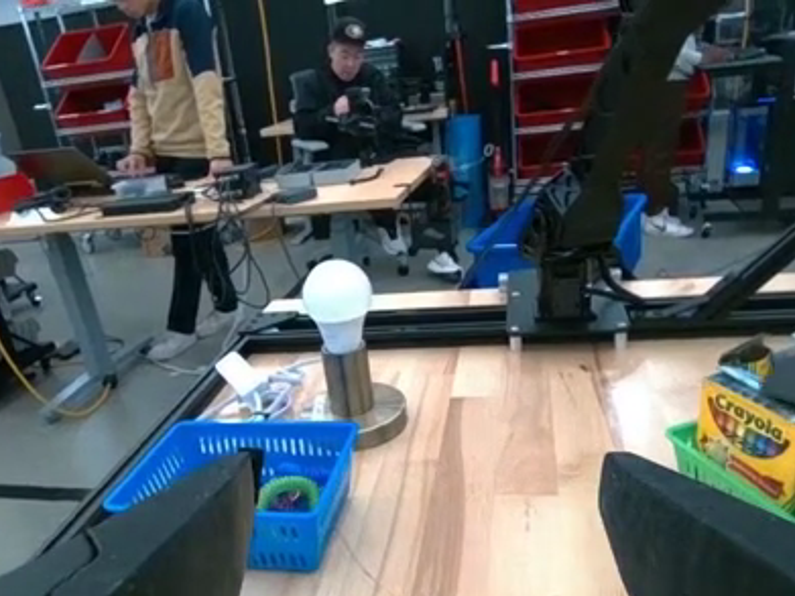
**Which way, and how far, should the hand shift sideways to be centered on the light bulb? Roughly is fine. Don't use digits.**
forty millimetres to the left

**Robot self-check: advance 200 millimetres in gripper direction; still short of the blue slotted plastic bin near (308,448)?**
yes

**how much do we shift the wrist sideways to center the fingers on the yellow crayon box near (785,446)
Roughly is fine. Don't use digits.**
one hundred seventy-six millimetres to the right

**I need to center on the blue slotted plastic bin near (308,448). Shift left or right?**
left

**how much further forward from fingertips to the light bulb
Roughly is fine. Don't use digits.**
four hundred thirty-two millimetres

